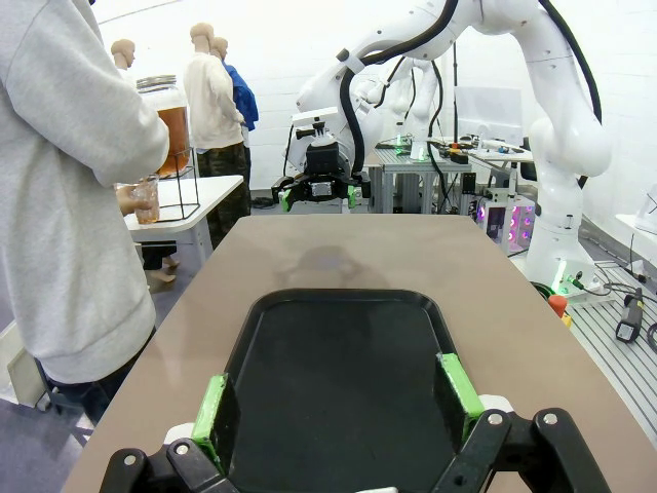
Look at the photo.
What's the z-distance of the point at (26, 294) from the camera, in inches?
14.8 inches
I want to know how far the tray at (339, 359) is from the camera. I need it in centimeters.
43.2 centimeters
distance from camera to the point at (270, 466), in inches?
11.6 inches
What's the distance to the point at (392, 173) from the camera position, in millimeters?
2477 millimeters
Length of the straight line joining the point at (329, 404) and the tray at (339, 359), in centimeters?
7.2 centimeters
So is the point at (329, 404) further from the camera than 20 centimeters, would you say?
yes
